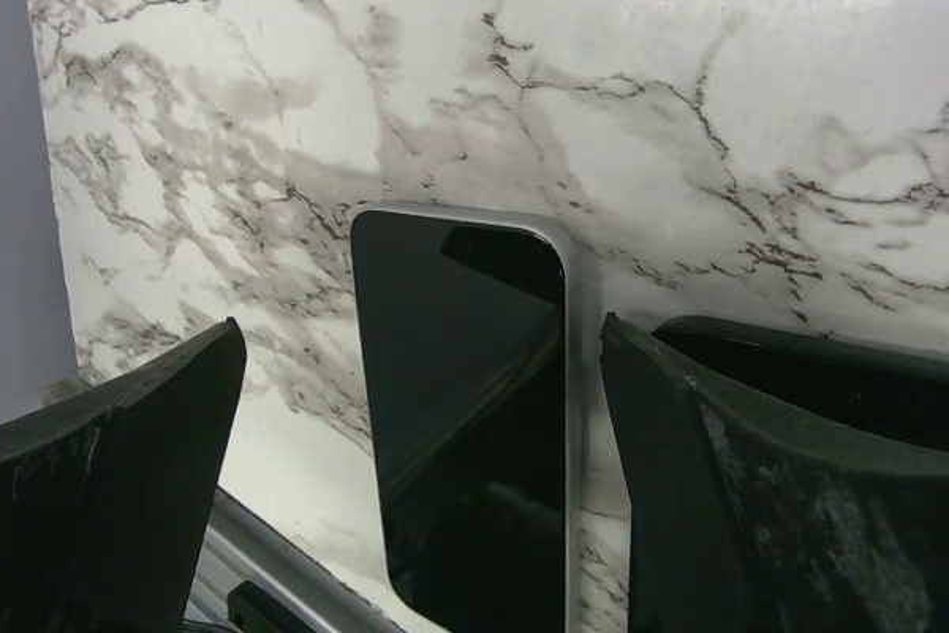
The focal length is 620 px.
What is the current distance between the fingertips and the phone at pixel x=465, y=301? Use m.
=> approx 0.022 meters
